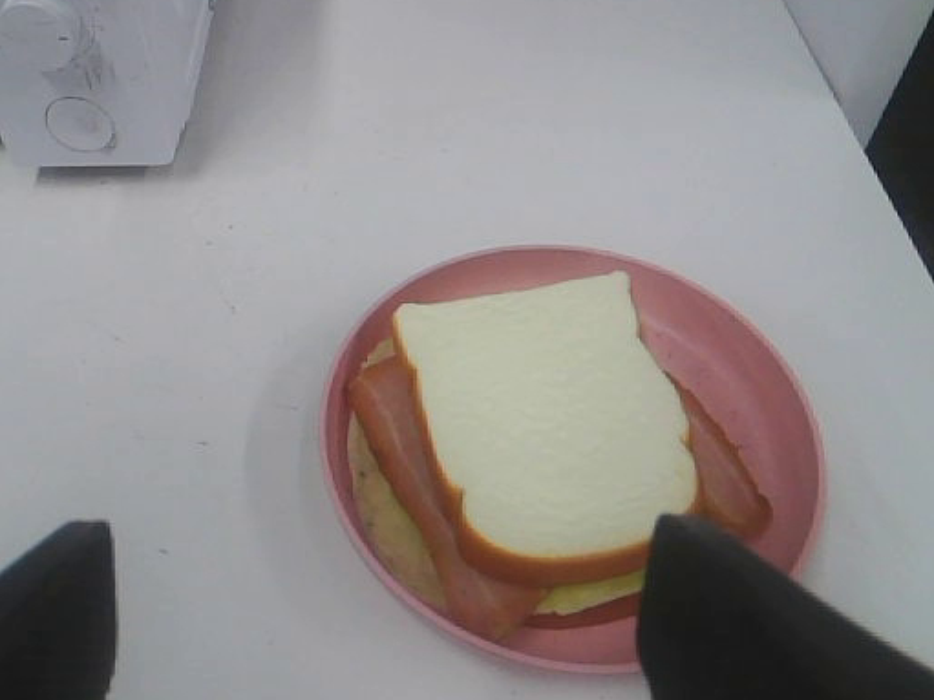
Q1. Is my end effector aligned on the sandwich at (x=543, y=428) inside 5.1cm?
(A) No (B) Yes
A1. A

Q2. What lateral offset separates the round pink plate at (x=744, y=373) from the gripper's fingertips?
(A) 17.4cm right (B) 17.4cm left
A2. A

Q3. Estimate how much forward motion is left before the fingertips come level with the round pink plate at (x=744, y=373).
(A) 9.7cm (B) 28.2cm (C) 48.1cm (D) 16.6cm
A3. B

